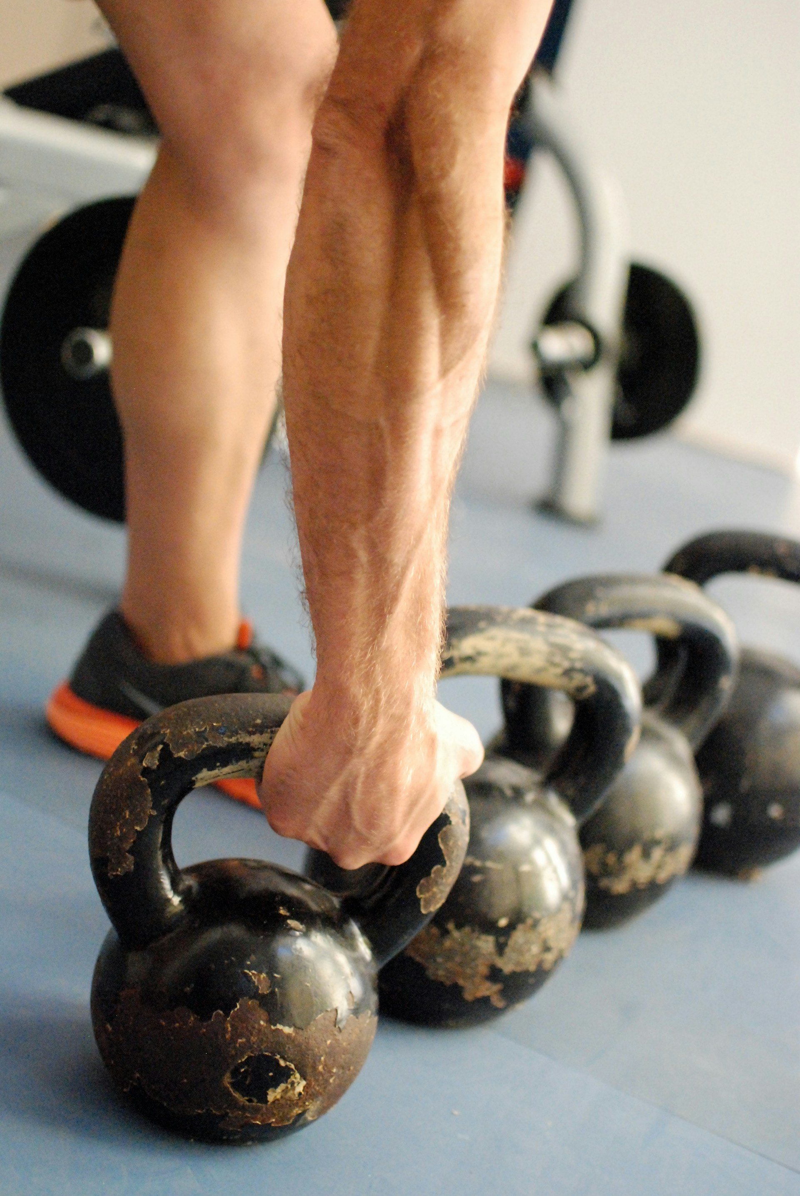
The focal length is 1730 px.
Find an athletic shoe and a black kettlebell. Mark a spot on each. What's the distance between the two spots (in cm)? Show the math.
Athletic shoe: at (154, 687), depth ~ 122.2 cm
Black kettlebell: at (237, 941), depth ~ 85.8 cm
Offset across the image ~ 14.2 cm
Depth offset = 122.2 - 85.8 = 36.4 cm
Distance = sqrt(offset across the image**2 + depth offset**2) = sqrt(14.2**2 + 36.4**2) = 39.1 cm
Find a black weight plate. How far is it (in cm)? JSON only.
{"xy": [645, 354], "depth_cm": 264.5}
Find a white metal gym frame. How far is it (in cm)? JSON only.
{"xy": [587, 316], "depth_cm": 220.9}
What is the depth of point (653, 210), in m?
3.530
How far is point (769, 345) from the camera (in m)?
3.507
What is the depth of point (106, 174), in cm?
199.2
